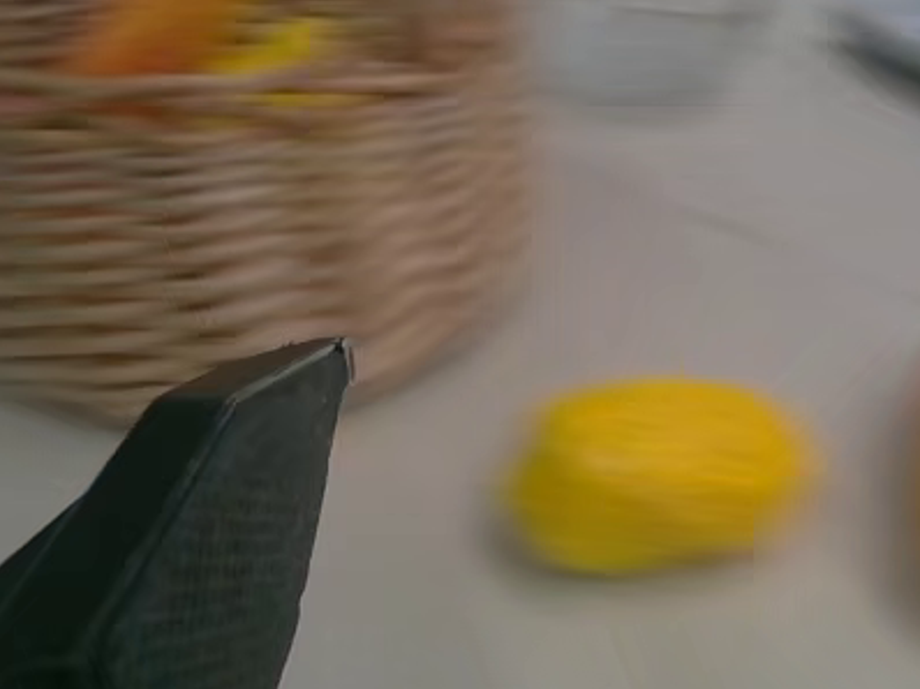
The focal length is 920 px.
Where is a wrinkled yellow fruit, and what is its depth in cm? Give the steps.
Position in the image: (643, 475)
Opposite edges: (504, 501), (806, 441)
Size in the image = sqrt((806 - 504)**2 + (501 - 441)**2) = 308 px
Physical size ~ 8.0 cm
Depth = focal length * physical size / size in the image = 920 * 8.0 / 308 = 23.9 cm
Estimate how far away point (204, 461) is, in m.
0.07
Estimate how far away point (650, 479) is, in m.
0.22
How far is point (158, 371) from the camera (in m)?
0.24
